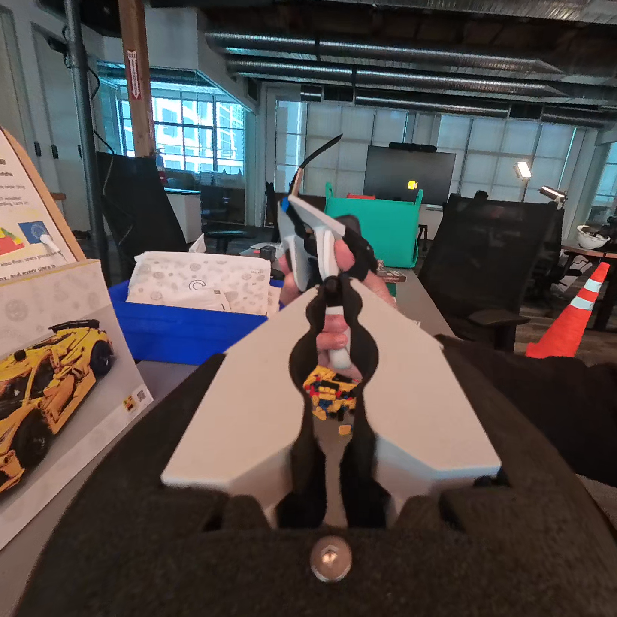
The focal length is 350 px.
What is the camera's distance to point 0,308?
12.35 inches

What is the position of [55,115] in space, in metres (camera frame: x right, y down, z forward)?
(-3.056, -2.349, 4.615)

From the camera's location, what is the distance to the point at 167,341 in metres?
0.568

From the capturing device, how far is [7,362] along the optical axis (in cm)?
31.3

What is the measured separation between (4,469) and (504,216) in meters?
1.404

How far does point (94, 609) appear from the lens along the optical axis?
0.152 feet

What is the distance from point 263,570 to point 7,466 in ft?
1.170

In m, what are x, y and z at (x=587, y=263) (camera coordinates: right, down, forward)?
(2.910, -0.462, 3.347)

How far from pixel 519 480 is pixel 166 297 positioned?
631mm

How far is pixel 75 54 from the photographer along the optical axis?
62.3 centimetres

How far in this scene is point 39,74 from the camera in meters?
4.372

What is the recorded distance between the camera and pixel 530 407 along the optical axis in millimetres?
354

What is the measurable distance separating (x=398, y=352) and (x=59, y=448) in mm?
384

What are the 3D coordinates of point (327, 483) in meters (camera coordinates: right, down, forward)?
(0.022, 0.183, 0.354)

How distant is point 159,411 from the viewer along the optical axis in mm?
80

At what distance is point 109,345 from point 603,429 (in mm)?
564

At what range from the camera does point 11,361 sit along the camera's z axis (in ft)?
1.041
